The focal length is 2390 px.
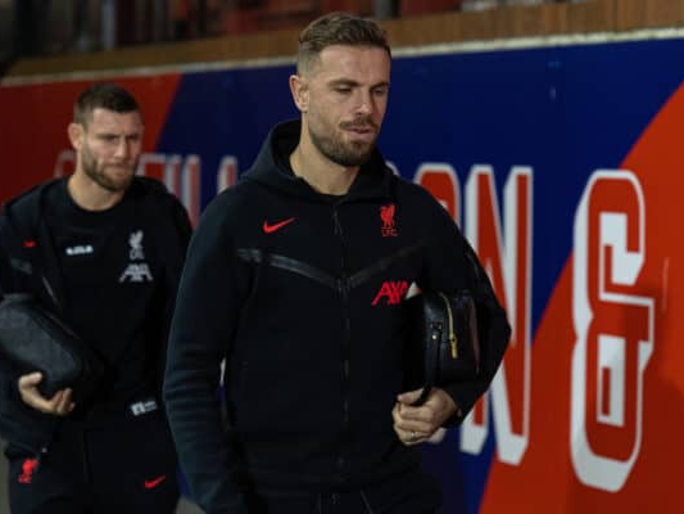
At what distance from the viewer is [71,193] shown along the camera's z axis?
7.36m

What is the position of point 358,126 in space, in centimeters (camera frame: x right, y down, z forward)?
(3, -25, 457)

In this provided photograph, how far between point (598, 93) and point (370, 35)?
114 inches

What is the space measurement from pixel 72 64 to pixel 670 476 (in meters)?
7.59

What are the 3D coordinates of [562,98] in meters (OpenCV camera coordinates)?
(0.71, -0.51, 7.69)

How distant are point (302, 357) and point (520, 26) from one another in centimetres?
347

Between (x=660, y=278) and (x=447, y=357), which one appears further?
(x=660, y=278)

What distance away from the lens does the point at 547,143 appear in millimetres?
7846

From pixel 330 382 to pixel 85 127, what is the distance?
279 centimetres

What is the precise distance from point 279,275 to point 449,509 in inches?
172

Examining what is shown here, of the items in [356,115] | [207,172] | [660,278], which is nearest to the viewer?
[356,115]

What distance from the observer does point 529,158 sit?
8.00 metres

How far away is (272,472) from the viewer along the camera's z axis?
4.77 meters

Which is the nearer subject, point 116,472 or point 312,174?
point 312,174

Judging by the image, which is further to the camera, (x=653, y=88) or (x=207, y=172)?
(x=207, y=172)

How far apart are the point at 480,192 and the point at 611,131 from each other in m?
1.14

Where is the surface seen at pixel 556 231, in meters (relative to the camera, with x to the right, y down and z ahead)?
(0.70, -0.08, 7.78)

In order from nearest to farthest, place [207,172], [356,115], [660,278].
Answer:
[356,115] → [660,278] → [207,172]

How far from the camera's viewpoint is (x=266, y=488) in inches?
187

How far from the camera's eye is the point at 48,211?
729cm

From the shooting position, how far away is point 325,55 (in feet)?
15.1

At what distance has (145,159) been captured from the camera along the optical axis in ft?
41.3

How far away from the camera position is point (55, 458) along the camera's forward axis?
277 inches
